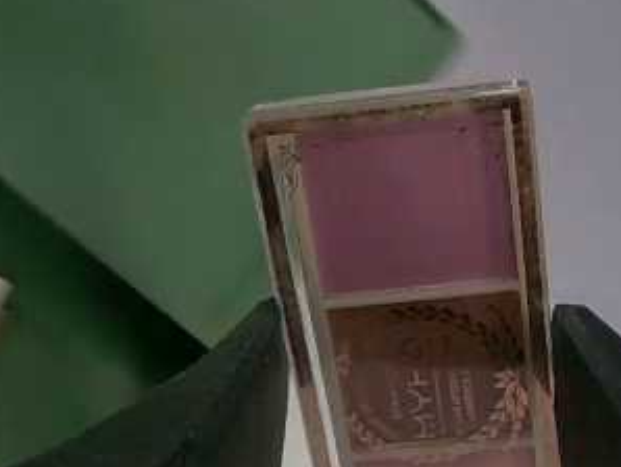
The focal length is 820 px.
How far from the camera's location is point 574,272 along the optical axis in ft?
1.713

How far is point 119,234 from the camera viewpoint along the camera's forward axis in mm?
292

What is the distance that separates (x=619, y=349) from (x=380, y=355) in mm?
44

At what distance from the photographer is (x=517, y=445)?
143mm

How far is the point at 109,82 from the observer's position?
310 mm

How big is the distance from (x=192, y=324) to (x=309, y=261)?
160 millimetres

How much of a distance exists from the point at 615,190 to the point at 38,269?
1.060ft

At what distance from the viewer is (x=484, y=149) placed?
131 mm

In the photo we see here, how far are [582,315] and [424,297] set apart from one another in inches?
1.03

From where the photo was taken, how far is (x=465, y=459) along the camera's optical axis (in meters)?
0.145

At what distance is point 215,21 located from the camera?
33.7cm

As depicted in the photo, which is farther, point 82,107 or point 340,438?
point 82,107

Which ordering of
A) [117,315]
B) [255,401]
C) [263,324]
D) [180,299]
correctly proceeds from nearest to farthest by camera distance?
[255,401] < [263,324] < [180,299] < [117,315]

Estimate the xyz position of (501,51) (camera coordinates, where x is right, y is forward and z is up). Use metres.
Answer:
(0.126, 0.526, 0.120)

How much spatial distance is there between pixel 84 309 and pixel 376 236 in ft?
0.763

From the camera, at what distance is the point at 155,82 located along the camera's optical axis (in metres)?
0.317

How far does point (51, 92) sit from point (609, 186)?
0.328 m

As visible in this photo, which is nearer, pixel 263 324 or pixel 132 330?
pixel 263 324

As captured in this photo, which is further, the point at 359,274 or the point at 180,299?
the point at 180,299

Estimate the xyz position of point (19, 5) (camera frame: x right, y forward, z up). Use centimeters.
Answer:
(-10.3, 30.5, 8.2)

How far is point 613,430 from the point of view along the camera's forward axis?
0.291 feet

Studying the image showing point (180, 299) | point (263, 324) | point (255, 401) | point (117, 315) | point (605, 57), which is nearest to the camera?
point (255, 401)

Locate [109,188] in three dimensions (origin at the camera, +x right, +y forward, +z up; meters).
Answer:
(-0.068, 0.295, 0.016)
